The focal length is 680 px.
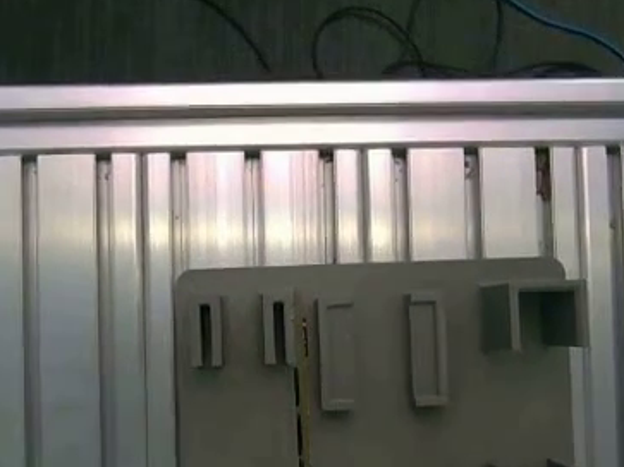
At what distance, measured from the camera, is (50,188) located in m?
0.360

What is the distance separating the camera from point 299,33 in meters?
1.267

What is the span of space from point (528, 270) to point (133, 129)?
224 millimetres

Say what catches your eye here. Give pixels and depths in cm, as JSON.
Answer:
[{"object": "slatted aluminium table", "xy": [67, 395], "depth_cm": 34.6}]

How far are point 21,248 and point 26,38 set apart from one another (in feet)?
3.287

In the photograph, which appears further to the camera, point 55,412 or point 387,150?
point 387,150

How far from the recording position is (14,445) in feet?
1.113

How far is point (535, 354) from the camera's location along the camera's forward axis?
0.366m

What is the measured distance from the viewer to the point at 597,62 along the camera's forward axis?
51.85 inches

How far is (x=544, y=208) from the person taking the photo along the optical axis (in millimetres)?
390

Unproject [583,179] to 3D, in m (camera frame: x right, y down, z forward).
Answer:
(0.149, -0.029, 0.389)

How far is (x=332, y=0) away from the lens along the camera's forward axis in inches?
50.43

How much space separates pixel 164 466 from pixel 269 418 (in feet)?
0.202

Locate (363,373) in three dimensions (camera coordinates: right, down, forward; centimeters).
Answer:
(2.7, 7.3, 35.3)

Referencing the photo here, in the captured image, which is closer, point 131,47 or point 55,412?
point 55,412

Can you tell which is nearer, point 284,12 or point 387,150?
point 387,150

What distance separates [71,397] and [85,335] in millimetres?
33

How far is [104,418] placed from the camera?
34.8cm
